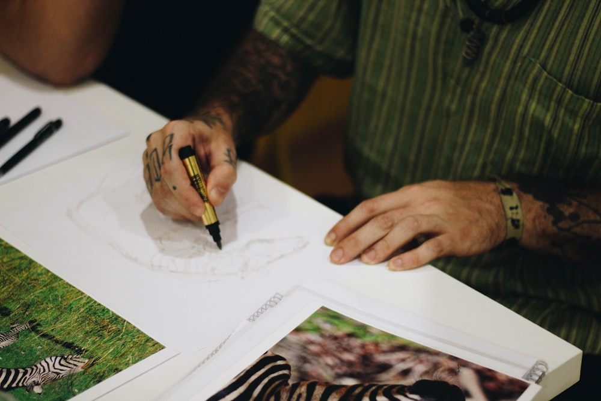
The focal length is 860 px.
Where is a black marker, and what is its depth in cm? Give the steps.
Position in the image: (202, 192)
Edge pixels: (185, 146), (220, 248)
Size in the image = √((220 - 185)² + (248 - 146)²) = 108 px
Actual size ≈ 10.5 cm
Depth = focal length × actual size / size in the image = 860 × 10.5 / 108 = 83.6 cm
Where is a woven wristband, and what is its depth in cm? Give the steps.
Position in the image: (511, 212)
Edge pixels: (503, 181), (517, 243)
Size in the image = √((517 - 503)² + (243 - 181)²) = 64 px
Actual size ≈ 6.6 cm
Depth = focal length × actual size / size in the image = 860 × 6.6 / 64 = 88.7 cm
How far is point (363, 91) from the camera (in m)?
1.082
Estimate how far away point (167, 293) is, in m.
0.767
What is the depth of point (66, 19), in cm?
104.8
